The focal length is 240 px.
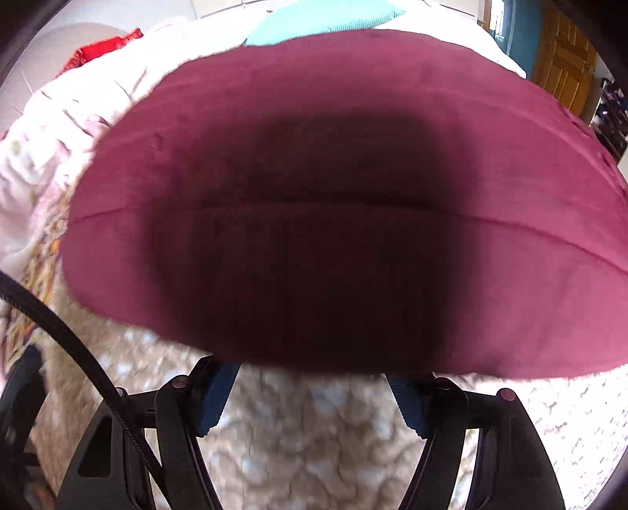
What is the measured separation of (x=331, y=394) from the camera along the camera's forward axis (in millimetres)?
114

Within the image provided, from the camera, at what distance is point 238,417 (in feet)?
0.36

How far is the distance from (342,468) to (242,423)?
2.34 inches

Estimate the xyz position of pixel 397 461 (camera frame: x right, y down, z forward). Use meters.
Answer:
(0.046, 0.102, 0.092)

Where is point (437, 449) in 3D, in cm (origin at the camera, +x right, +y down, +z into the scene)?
(3.3, 4.7, 4.4)

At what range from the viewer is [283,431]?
107 mm

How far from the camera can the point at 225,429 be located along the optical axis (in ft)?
0.35

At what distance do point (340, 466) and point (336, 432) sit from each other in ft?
0.07

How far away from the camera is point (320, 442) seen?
0.10 m

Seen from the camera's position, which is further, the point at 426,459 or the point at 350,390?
the point at 350,390

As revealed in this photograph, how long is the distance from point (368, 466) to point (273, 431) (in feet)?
0.18

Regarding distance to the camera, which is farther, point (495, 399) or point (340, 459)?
point (340, 459)

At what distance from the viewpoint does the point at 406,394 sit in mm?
78

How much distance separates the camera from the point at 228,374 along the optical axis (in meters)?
0.09

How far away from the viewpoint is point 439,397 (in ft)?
0.22

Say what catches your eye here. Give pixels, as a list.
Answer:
- blurred garment (353, 176)

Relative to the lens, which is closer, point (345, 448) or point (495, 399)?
point (495, 399)

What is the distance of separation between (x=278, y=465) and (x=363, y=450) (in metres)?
0.05
